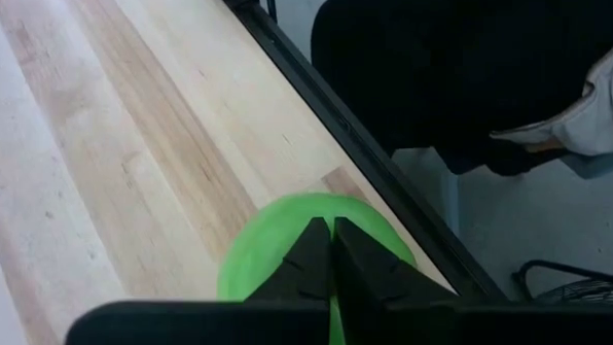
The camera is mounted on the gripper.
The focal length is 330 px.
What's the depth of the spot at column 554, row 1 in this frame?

~37.9 centimeters

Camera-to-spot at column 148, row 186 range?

~18.7 centimeters

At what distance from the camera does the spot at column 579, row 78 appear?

~40.4 centimeters

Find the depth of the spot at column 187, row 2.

~24.0 centimeters

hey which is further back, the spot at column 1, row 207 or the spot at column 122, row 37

The spot at column 122, row 37

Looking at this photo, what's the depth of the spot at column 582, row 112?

~42.0 centimeters

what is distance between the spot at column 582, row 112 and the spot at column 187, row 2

~47.2 centimeters

